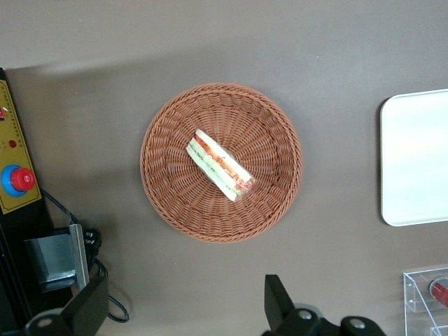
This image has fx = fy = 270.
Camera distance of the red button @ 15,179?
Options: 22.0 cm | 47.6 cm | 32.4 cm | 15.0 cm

47.6 cm

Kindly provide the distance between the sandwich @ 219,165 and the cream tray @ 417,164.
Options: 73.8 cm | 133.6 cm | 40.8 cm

40.8 cm

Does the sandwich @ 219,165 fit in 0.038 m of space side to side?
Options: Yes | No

No

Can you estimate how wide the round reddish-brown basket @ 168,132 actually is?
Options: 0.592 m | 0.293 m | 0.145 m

0.293 m

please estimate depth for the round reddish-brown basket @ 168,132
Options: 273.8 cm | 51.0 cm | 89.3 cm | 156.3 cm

51.0 cm

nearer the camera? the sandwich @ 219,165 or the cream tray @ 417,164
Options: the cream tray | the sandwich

the sandwich

